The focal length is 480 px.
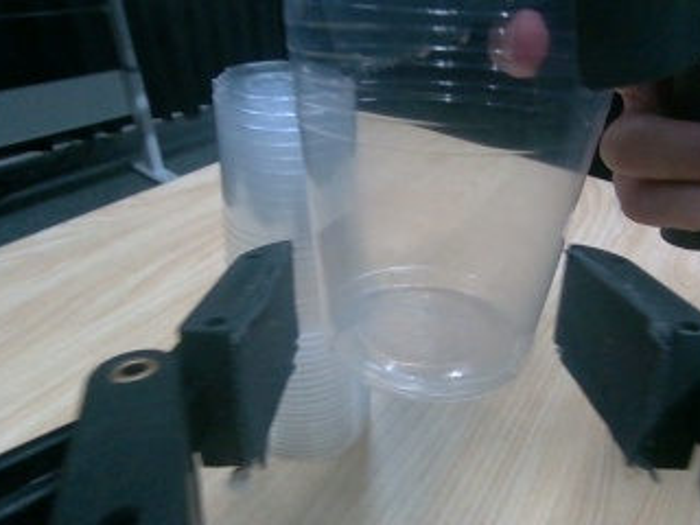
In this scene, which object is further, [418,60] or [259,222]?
[259,222]

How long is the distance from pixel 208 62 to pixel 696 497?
2.565m

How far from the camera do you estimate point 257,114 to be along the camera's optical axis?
0.522 ft

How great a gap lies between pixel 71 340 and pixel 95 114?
158.3 cm

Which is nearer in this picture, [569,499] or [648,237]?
[569,499]

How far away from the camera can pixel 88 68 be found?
1.809m

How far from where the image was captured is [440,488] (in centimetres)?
23.6

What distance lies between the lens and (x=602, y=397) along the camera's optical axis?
0.082m

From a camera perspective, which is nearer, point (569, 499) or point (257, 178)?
point (257, 178)

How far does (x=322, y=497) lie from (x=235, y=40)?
2591 mm

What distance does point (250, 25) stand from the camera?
2.470m

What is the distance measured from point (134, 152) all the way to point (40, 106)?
1.764 ft

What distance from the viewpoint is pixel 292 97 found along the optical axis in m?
0.157

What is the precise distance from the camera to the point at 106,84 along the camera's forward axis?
1.631 meters

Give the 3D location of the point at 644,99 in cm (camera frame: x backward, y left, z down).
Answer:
(-15.1, -9.8, -5.5)

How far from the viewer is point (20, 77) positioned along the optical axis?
1655mm

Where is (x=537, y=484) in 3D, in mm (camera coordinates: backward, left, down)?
(-236, -96, 114)
